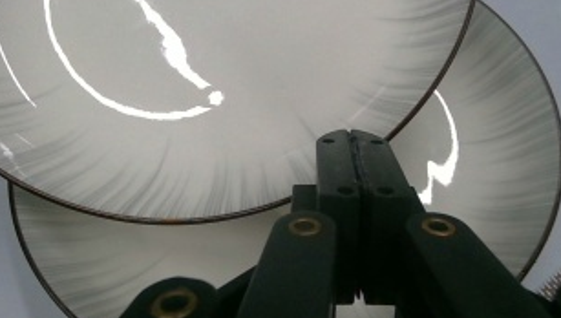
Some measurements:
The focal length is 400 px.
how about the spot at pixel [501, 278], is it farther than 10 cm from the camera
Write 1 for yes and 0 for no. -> 0
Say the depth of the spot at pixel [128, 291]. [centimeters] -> 12.6 cm
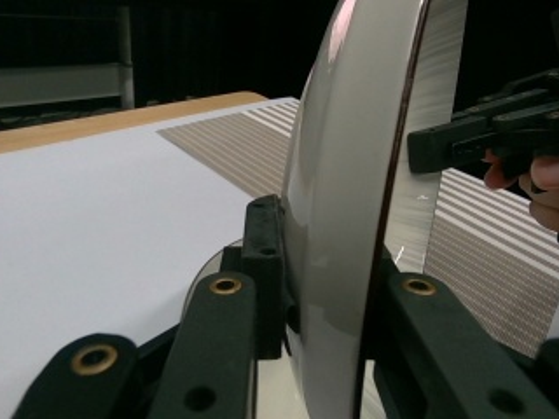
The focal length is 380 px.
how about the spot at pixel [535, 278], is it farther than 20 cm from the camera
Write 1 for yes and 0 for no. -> 1
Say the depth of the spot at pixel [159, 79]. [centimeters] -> 193.8 cm
